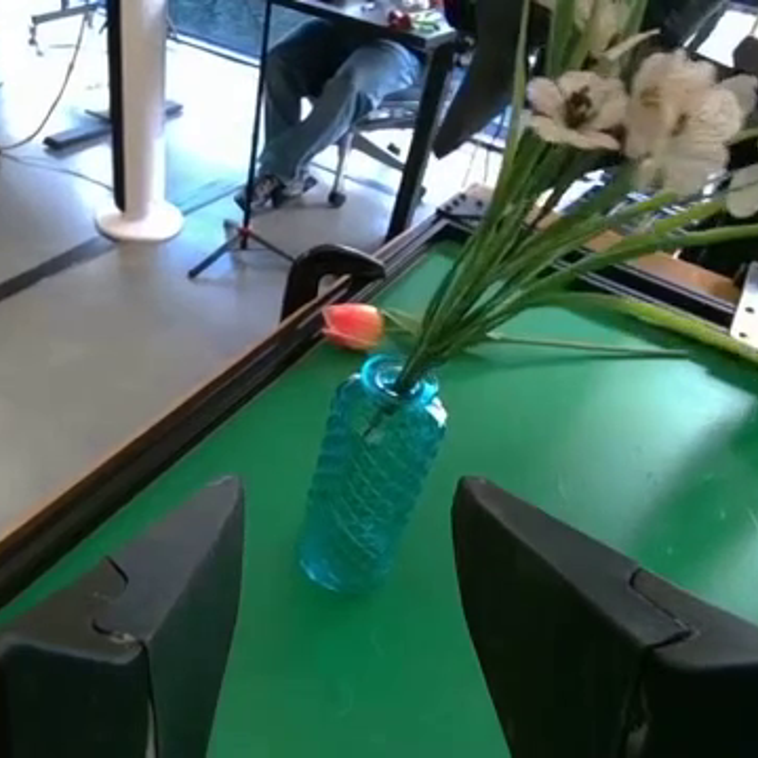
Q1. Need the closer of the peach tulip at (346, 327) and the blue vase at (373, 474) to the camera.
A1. blue vase

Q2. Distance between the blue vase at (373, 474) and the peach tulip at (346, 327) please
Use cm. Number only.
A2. 22.6

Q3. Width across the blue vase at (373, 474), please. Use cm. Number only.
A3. 5.2

